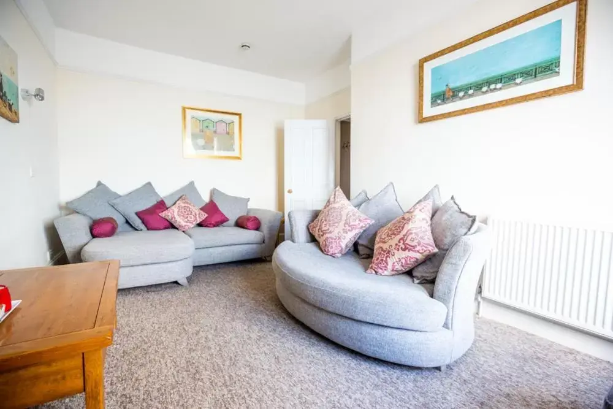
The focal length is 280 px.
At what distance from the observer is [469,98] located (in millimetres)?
2189

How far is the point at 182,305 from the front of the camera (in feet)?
7.61

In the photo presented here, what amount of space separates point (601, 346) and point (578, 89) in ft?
4.95

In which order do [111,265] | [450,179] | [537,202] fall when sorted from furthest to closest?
[450,179] > [537,202] > [111,265]

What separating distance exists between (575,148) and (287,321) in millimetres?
2157

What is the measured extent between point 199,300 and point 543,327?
8.36 feet

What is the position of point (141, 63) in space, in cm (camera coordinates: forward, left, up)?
(357, 209, 179)

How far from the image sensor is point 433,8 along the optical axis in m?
2.41

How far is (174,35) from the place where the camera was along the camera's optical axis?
10.6ft

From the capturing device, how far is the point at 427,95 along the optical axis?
248 centimetres

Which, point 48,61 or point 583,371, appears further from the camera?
point 48,61

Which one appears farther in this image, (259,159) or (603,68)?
(259,159)

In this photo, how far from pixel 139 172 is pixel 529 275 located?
4196 millimetres

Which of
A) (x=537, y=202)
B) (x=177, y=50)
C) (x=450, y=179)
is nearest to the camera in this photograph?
(x=537, y=202)

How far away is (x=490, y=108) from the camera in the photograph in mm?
2066

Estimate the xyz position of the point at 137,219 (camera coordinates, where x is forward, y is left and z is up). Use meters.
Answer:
(3.34, 2.00, -0.18)

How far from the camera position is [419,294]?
1486 mm

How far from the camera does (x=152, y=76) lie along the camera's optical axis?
3654mm

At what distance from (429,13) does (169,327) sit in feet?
10.7

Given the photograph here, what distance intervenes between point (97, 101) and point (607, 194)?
15.7 feet

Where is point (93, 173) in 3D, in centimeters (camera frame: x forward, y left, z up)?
(345, 261, 38)

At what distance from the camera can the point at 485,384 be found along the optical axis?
1413mm
